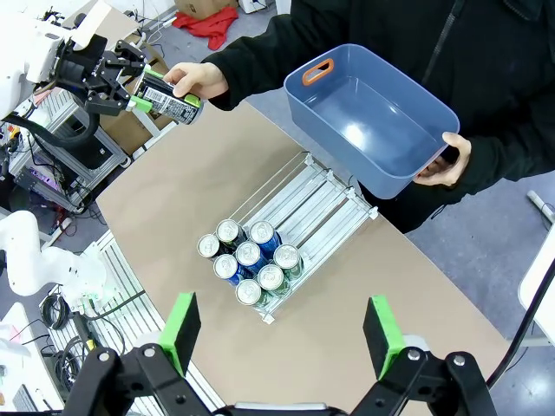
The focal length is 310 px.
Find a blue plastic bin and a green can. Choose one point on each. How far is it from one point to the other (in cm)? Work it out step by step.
Blue plastic bin: pixel (367, 113), depth ≈ 58.8 cm
Green can: pixel (288, 257), depth ≈ 61.4 cm
Offset in the image plane ≈ 33.1 cm
Depth offset = 61.4 - 58.8 = 2.6 cm
Distance = √(offset in the image plane² + depth offset²) = √(33.1² + 2.6²) = 33.2 cm
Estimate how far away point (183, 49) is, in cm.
249.8
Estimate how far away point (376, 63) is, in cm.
53.1
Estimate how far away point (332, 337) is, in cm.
66.9
